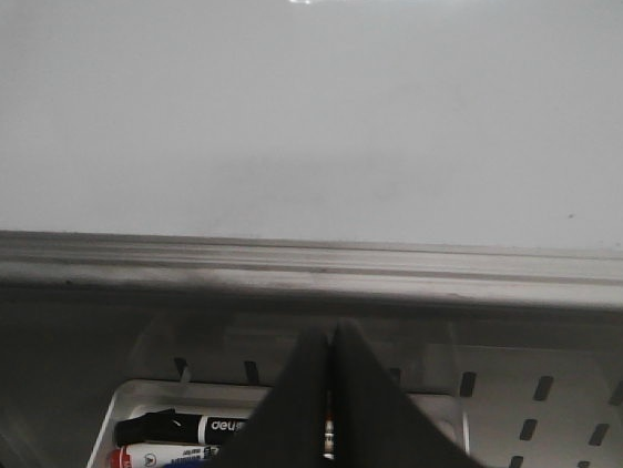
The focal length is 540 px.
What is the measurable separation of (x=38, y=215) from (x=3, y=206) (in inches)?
0.59

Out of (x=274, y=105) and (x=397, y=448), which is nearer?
(x=397, y=448)

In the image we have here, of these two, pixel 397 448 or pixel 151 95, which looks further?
pixel 151 95

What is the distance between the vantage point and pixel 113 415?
0.311 meters

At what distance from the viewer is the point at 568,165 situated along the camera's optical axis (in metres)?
0.199

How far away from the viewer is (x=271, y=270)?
8.17 inches

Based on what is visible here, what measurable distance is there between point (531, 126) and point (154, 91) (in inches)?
5.75

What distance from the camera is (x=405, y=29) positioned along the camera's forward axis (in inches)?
8.05

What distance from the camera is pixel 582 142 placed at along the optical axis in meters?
0.198

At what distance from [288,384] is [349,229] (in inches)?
4.90

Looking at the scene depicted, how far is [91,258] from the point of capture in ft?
0.700

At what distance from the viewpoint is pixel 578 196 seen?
199 mm

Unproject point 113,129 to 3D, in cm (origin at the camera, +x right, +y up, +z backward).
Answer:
(-7.8, 4.2, -21.8)

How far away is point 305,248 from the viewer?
20.8 cm

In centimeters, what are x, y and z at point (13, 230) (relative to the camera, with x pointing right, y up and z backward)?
(-11.8, 0.2, -22.3)

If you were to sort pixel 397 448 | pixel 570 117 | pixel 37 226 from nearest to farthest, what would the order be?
pixel 397 448
pixel 570 117
pixel 37 226

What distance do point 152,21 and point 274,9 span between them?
4.9 cm
